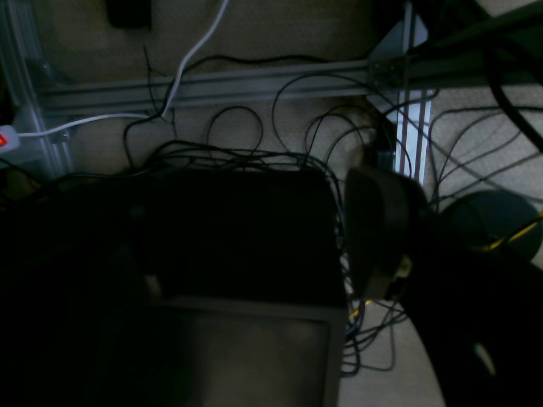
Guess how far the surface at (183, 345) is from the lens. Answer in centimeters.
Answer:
29.7 cm.
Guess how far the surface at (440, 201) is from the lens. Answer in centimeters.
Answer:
69.4 cm.
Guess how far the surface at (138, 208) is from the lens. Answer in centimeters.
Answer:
8.4 cm.
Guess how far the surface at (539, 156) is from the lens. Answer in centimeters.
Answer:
63.8 cm.
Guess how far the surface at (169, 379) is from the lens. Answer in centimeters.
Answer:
31.0 cm.
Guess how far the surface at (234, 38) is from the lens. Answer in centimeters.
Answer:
64.6 cm.
